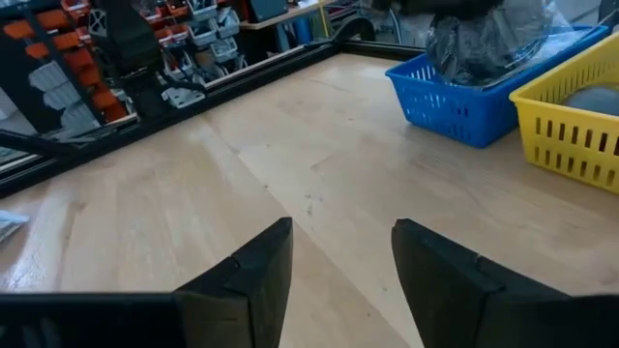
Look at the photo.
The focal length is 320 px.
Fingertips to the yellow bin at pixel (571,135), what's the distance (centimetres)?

17.4

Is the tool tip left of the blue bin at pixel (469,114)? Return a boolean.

true

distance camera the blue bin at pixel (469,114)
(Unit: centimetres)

24.2

